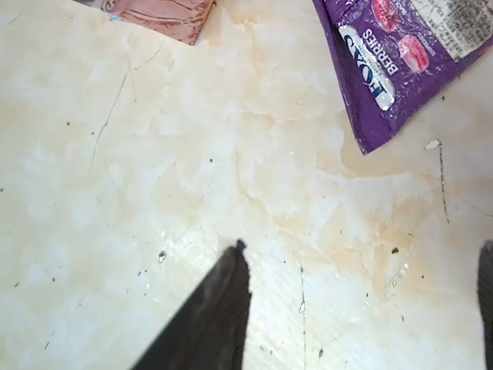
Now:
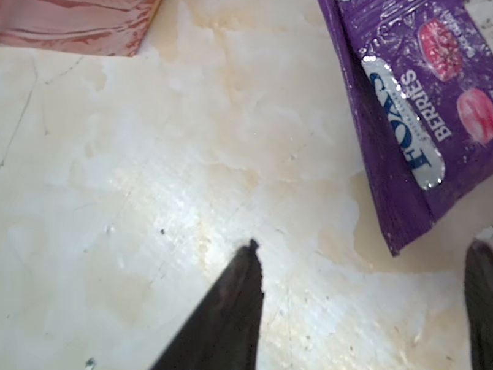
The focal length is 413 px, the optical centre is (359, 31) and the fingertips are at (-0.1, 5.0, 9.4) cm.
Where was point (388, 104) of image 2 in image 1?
[356, 54]
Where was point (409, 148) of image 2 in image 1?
[371, 82]
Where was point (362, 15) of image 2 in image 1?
out of view
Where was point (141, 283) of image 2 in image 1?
[197, 196]
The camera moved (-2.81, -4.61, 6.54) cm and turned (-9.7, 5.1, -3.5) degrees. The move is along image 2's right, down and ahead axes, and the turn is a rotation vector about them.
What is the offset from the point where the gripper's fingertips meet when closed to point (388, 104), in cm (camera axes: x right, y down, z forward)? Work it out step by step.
Match in image 1: (356, 54)
Lens distortion: small
Corrected for the turn = (356, 54) rotated by (9.7, -5.1, 3.5) degrees = (320, -18)
Disparity in y = -18 − 104 = -122 px
Pixels from centre = -18 − 31 = -49 px
Depth = (focal length × move down − pixels from centre × move ahead) / disparity = (413 × (-4.61) − (-49) × 6.54) / (-122) = (-1903.93 − (-320.46)) / (-122) = -1583.47 / (-122) = 13.0 cm
Right of the camera ≈ 0.9 cm
Down from the camera ≈ 2.1 cm
Offset = (right, down, depth) − fingertips = (0.9, 2.1, 13.0) − (-0.1, 5.0, 9.4) = (1.0, -2.9, 3.6) cm
Between the fingers? no
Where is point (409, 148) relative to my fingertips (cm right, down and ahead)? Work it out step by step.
Match in image 1: (371, 82)
Lens distortion: small
Corrected for the turn = (371, 82) rotated by (9.7, -5.1, 3.5) degrees = (333, 11)
Disparity in y = 11 − 148 = -137 px
Pixels from centre = 11 − 31 = -20 px
Depth = (focal length × move down − pixels from centre × move ahead) / disparity = (413 × (-4.61) − (-20) × 6.54) / (-137) = (-1903.93 − (-130.8)) / (-137) = -1773.13 / (-137) = 12.9 cm
Right of the camera ≈ 1.6 cm
Down from the camera ≈ 3.4 cm
Offset = (right, down, depth) − fingertips = (1.6, 3.4, 12.9) − (-0.1, 5.0, 9.4) = (1.7, -1.6, 3.5) cm
Between the fingers? no
